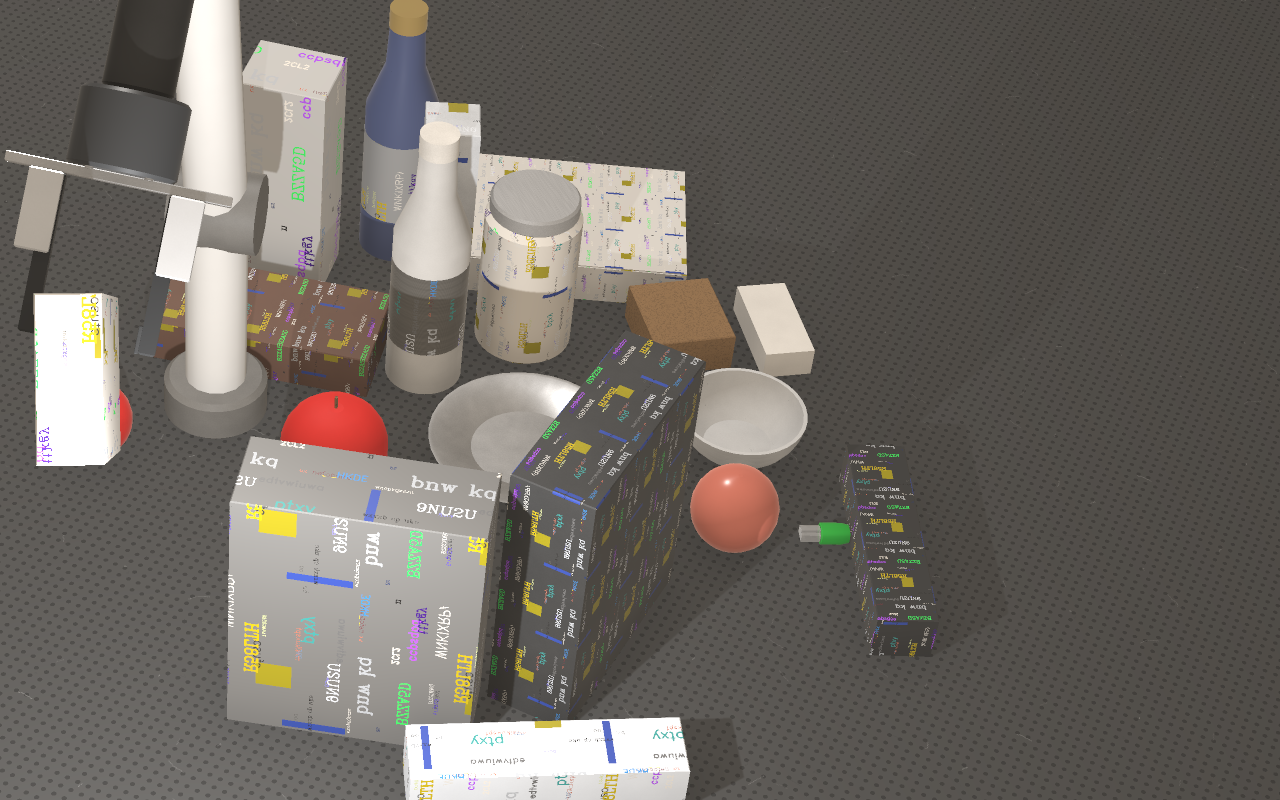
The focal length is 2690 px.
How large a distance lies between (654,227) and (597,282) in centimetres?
7.7

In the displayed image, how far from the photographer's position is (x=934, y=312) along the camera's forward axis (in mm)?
2267

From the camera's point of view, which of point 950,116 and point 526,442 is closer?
point 526,442

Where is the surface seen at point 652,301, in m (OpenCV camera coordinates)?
(0.010, -0.080, 2.183)

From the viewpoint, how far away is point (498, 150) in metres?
2.37

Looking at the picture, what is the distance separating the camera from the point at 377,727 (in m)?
1.84

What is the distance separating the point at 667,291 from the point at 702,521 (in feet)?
0.89

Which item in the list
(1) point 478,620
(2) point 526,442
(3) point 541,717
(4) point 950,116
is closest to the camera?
(1) point 478,620

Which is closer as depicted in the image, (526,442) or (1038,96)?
(526,442)

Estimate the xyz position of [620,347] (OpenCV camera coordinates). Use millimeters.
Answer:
(-13, -36, 1854)

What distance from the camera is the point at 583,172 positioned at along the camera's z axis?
230.2 cm

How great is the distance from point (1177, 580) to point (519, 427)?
1.701 ft

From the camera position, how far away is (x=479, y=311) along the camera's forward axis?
2.15 m

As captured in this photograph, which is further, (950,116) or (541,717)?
(950,116)

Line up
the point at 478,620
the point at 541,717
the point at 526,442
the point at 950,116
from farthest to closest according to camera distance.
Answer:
the point at 950,116 → the point at 526,442 → the point at 541,717 → the point at 478,620

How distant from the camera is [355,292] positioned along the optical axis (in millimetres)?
2145

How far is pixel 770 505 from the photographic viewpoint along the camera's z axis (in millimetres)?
1990

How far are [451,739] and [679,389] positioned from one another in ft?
0.92

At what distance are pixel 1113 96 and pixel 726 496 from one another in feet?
2.52

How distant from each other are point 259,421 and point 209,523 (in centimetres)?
11.3

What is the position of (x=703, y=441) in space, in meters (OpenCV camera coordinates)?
(0.048, 0.032, 2.057)

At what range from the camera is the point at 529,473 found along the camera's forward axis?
1749 millimetres

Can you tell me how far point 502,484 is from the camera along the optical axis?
2.04m
